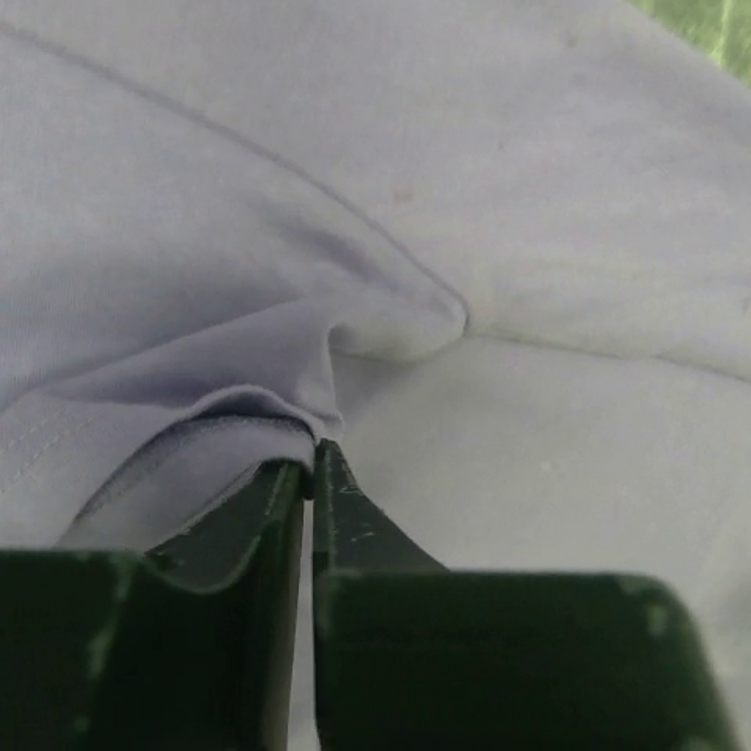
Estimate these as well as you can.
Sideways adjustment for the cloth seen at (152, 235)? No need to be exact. Left: 4 cm
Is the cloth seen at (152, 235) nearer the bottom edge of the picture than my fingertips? No
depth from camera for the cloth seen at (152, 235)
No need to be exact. 14 cm
